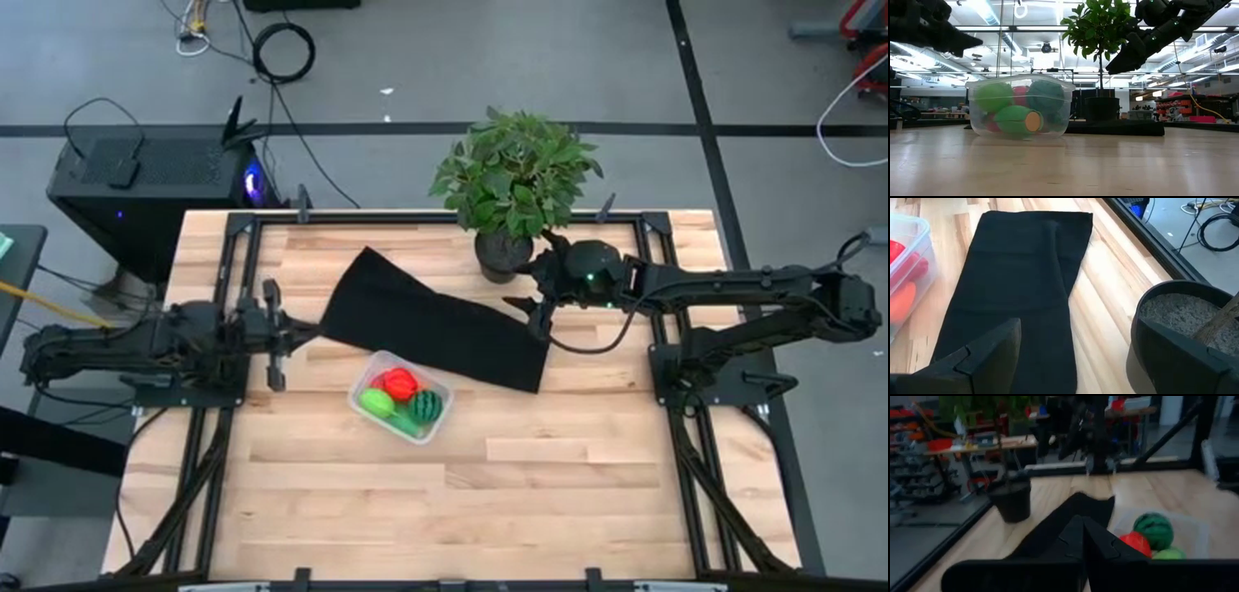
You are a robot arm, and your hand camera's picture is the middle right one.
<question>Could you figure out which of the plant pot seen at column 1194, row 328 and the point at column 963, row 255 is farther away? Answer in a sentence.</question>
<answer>The point at column 963, row 255 is farther.</answer>
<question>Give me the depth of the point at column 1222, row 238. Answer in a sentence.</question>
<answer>The camera is 176.9cm from the point at column 1222, row 238.</answer>
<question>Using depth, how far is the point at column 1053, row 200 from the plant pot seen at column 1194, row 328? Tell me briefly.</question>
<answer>Looks like 39.8cm.</answer>
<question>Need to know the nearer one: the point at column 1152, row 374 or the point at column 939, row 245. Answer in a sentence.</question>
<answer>The nearer one is the point at column 1152, row 374.</answer>
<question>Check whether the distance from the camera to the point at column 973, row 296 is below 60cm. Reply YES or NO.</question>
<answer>YES</answer>
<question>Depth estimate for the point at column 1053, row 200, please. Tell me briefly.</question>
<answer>49.1cm or so.</answer>
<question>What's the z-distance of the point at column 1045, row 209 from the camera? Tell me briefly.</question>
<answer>46.7cm.</answer>
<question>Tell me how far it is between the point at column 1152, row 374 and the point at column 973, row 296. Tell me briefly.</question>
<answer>About 26.9cm.</answer>
